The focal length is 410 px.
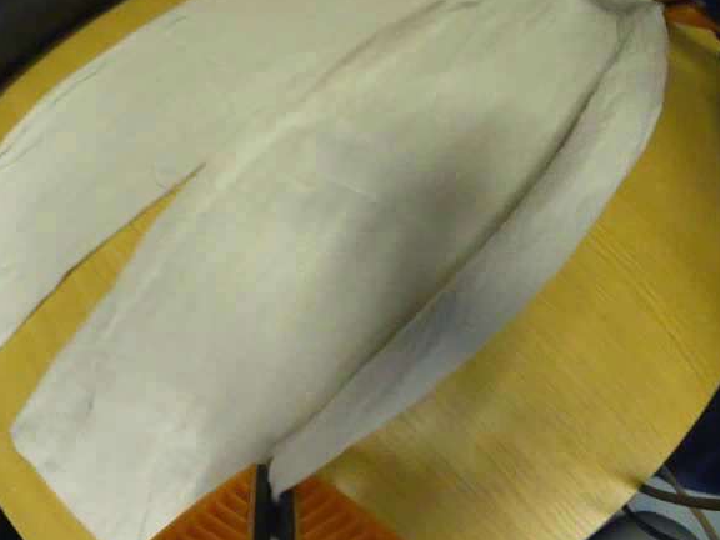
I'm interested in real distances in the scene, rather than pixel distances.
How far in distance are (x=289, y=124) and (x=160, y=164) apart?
0.277ft

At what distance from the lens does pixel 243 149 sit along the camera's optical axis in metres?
0.205

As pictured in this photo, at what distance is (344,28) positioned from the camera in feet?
0.787

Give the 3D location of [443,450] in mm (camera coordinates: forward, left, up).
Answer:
(154, -39, -86)

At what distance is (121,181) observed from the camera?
21.6cm

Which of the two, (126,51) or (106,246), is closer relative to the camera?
(106,246)

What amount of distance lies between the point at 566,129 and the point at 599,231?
64mm

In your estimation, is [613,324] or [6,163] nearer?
[613,324]

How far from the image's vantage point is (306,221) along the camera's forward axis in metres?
0.187

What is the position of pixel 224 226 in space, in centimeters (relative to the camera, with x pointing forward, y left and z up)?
(19.2, 6.7, 2.6)

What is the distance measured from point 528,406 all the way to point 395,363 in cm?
6.5

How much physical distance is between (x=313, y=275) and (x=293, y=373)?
50 mm

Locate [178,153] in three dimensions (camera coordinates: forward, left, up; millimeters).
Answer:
(216, 106, 84)

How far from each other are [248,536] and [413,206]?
161mm

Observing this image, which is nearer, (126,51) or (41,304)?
(41,304)

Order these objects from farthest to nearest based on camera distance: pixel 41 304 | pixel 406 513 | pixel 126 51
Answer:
pixel 126 51 > pixel 41 304 > pixel 406 513

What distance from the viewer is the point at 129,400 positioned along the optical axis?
172 millimetres

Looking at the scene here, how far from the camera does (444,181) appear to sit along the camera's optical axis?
0.185 meters

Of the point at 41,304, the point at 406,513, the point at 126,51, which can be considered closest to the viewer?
the point at 406,513

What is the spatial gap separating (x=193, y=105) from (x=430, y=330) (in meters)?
0.215

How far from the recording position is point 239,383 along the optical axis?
0.554ft

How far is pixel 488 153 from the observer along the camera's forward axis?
0.187 m

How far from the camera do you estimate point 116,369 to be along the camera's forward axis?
17.8cm
